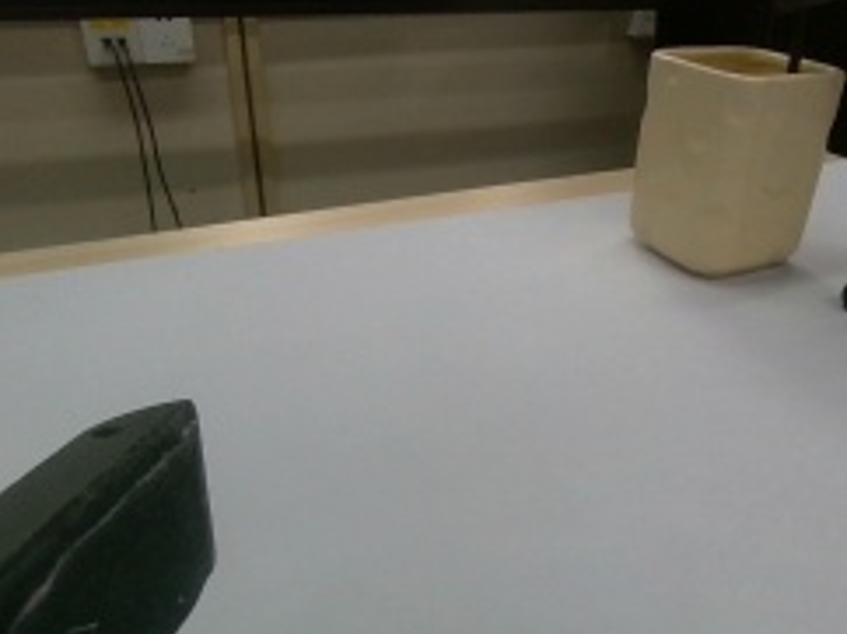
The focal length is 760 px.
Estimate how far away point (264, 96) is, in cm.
143.6
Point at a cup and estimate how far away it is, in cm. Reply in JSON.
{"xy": [740, 113], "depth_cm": 37.2}
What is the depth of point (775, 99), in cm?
37.1
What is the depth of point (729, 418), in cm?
31.0
